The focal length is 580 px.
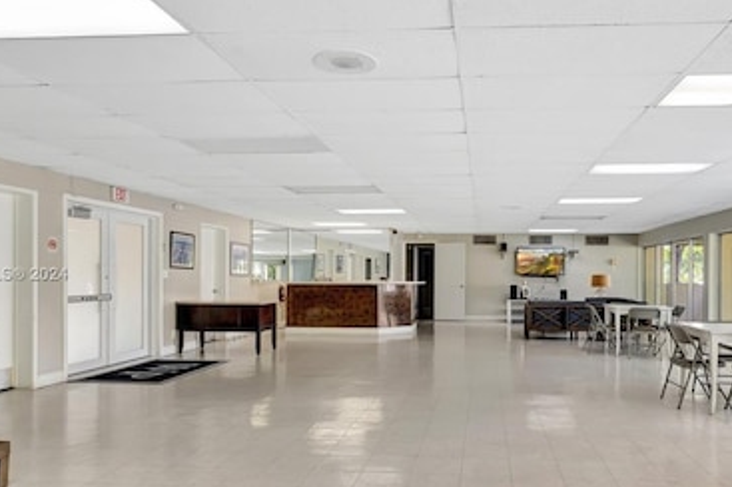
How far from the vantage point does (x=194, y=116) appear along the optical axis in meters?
4.59

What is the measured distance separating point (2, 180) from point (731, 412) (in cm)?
763

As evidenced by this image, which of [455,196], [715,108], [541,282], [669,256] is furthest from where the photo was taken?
[541,282]

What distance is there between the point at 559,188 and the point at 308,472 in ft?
17.3

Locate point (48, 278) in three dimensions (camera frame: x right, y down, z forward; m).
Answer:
(-3.53, 0.42, 7.24)

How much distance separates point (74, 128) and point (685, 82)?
15.0 feet

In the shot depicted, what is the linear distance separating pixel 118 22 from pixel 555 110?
2.67 m

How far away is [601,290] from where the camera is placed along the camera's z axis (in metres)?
15.1

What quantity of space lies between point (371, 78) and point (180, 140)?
2.48 m

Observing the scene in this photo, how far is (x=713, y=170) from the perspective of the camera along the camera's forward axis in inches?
237

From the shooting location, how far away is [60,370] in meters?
7.36

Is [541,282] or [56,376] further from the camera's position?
[541,282]

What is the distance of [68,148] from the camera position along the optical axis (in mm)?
5923

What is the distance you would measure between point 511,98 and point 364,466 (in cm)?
261

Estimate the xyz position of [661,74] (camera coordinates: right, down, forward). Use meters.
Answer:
(1.71, -0.98, 3.21)

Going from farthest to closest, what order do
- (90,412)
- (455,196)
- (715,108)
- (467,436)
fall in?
1. (455,196)
2. (90,412)
3. (467,436)
4. (715,108)

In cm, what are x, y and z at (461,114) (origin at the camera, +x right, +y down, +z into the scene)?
(71, -93, 422)

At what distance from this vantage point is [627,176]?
21.4 feet

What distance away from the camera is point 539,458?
387cm

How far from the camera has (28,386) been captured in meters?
6.98

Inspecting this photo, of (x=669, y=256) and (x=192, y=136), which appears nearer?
(x=192, y=136)

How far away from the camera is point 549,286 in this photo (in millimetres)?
15840

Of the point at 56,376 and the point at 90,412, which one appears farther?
the point at 56,376
